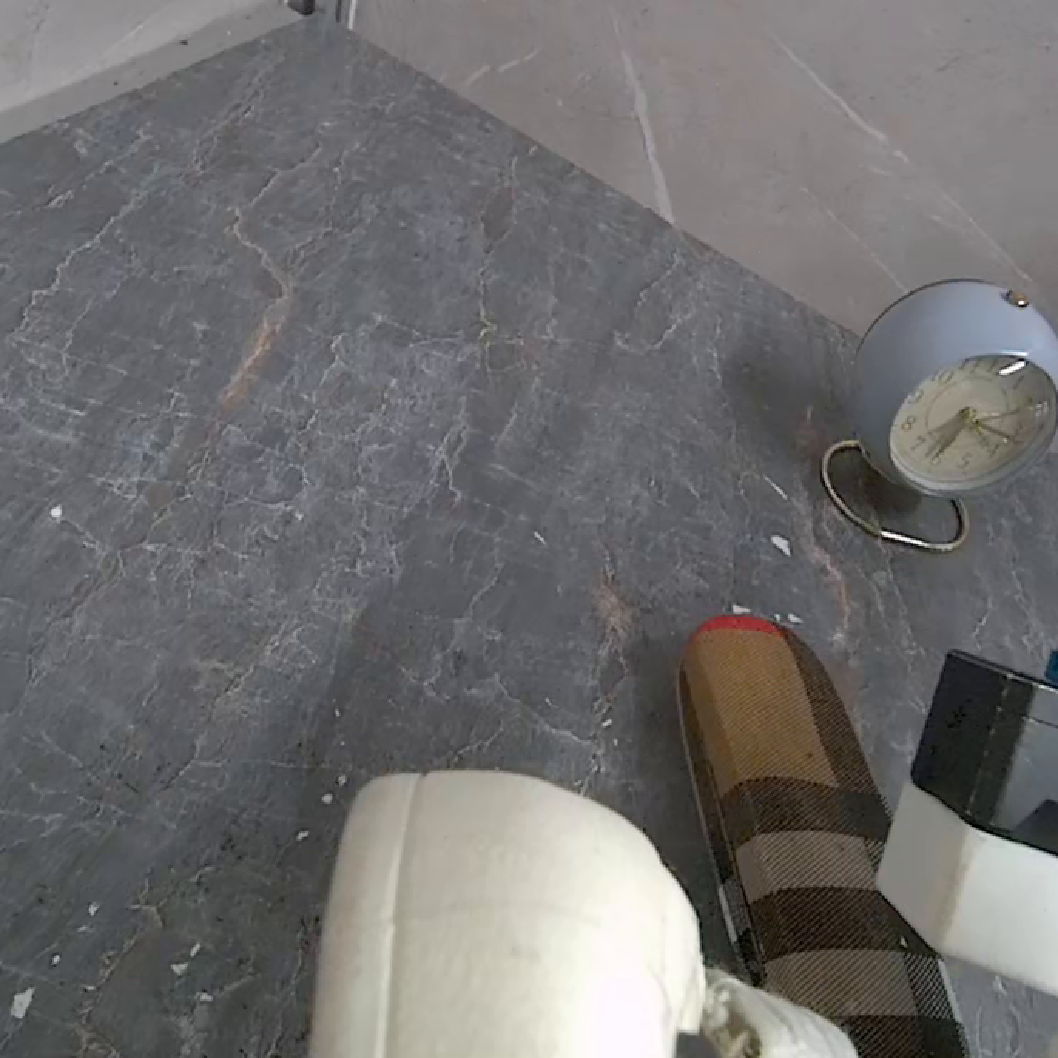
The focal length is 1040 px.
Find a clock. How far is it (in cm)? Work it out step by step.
Location: (955, 387)
Endpoints: (851, 385), (1049, 447)
Size in the image = √((1049 − 851)² + (447 − 385)²) = 207 px
Actual size ≈ 8.9 cm
Depth = focal length × actual size / size in the image = 1040 × 8.9 / 207 = 44.7 cm
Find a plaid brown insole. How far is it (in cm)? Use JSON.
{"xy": [832, 946], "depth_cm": 29.1}
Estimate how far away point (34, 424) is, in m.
0.371
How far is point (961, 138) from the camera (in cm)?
56.4
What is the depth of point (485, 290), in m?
0.501
